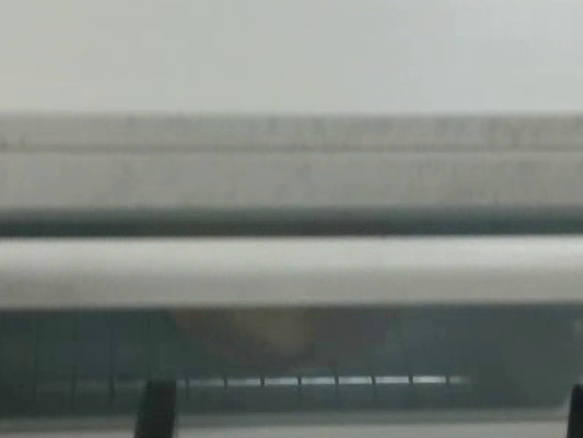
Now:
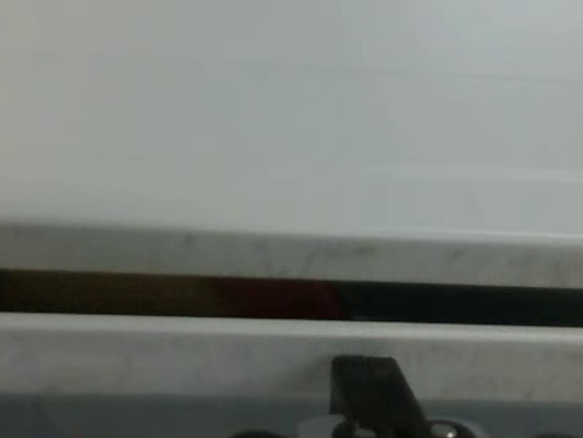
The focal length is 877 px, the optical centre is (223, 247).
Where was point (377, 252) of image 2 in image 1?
[392, 124]
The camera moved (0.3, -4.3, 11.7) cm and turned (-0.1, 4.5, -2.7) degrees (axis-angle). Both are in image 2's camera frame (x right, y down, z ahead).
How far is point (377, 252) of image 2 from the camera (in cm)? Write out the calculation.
Same point in image 1: (392, 124)
Lens distortion: small
With the camera's turn undone = (392, 124) rotated by (0.1, -4.5, 2.7) degrees = (327, 130)
Shift in y = 130 − 252 = -122 px
Pixels from centre = 130 − 247 = -117 px
Depth = (focal length × move down − pixels from centre × move ahead) ÷ shift = (877 × (-4.3) − (-117) × 11.7) ÷ (-122) = (-3771.1 − (-1368.9)) ÷ (-122) = -2402.2 ÷ (-122) = 19.7 cm
